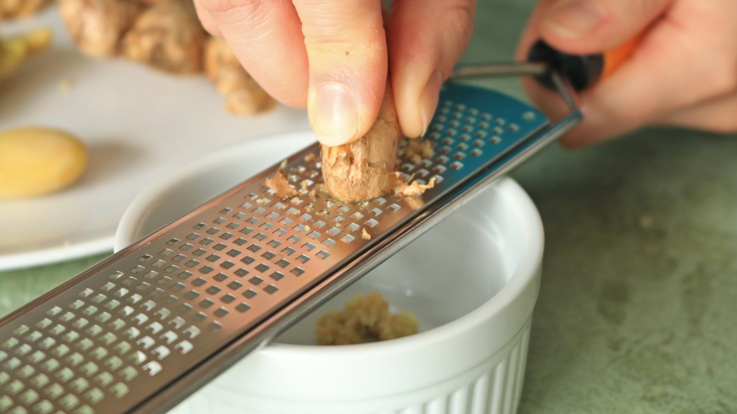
the ginger root piece at (364, 157) depth value: 23.0 centimeters
the white ramekin depth value: 19.6 centimeters
the surface at (731, 96) depth value: 34.1 centimeters
